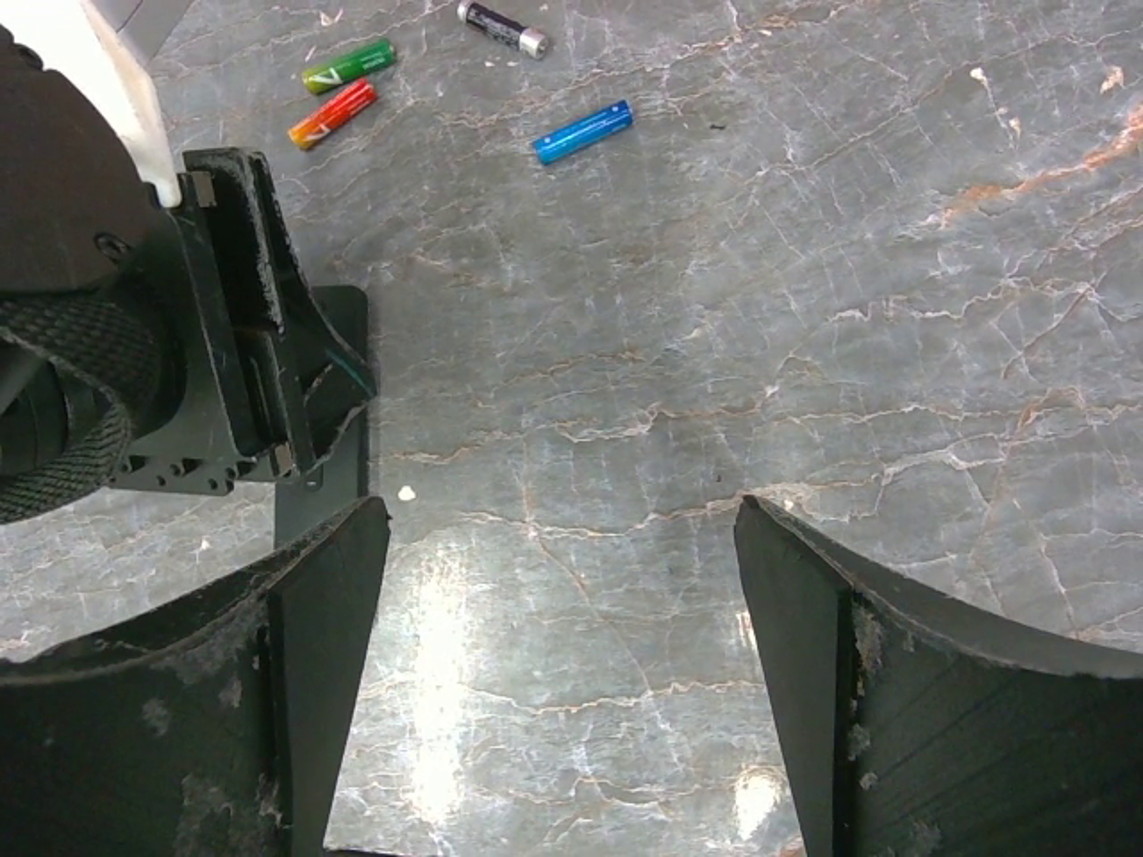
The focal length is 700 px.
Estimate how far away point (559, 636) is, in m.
0.28
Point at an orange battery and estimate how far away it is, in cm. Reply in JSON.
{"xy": [359, 93], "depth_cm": 30.8}
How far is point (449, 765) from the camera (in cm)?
28.7
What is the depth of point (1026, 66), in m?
0.27
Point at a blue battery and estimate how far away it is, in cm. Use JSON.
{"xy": [617, 116], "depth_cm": 28.9}
